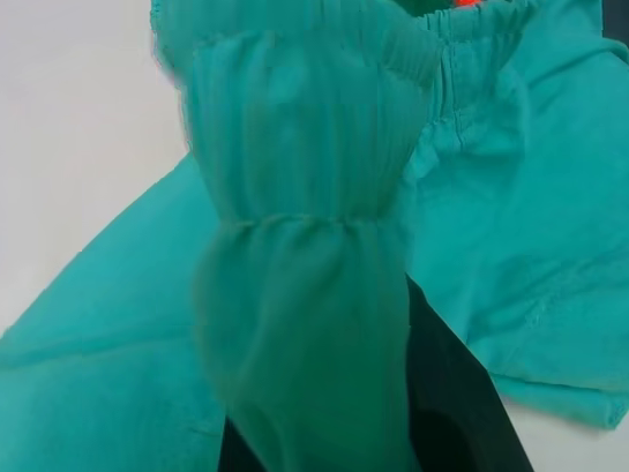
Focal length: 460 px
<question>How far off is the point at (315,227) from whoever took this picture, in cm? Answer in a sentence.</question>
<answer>Looking through the camera, the point at (315,227) is about 5.8 cm away.</answer>
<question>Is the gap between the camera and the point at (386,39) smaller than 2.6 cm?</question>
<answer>no</answer>
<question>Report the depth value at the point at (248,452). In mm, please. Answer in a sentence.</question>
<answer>In camera coordinates, the point at (248,452) has a depth of 62 mm.</answer>
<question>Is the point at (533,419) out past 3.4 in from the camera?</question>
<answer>yes</answer>
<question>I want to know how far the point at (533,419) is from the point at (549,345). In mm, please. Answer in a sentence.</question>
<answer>distance from the point at (533,419) to the point at (549,345) is roughly 23 mm</answer>
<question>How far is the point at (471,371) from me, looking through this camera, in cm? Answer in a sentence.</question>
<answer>The distance between the lens and the point at (471,371) is 6.6 cm.</answer>
